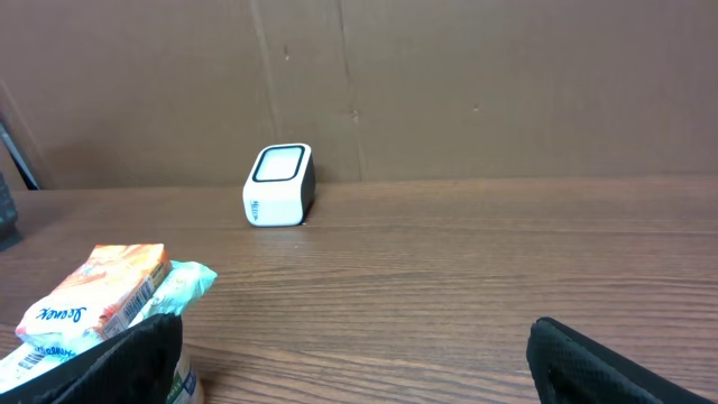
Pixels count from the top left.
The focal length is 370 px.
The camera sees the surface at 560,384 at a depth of 0.081 m.
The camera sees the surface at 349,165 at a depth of 0.653 m.
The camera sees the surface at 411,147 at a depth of 0.611 m.
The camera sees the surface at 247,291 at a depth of 0.412 m.
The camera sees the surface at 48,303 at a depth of 0.212 m.
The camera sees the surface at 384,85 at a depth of 0.576 m.
